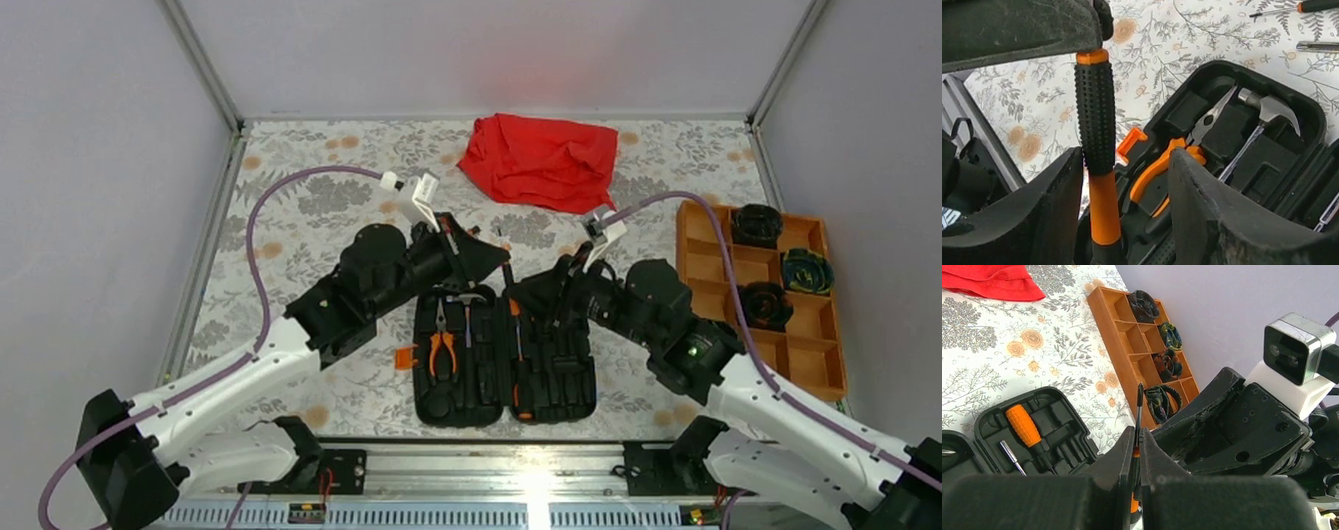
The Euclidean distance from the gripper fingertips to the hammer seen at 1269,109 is 24.2 centimeters.
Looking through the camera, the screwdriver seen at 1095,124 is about 13.7 centimeters away.
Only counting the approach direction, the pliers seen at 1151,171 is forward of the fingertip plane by 12.1 centimeters.
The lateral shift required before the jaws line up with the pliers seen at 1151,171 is 2.4 centimeters right.
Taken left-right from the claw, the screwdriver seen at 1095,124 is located 1.0 centimeters left.
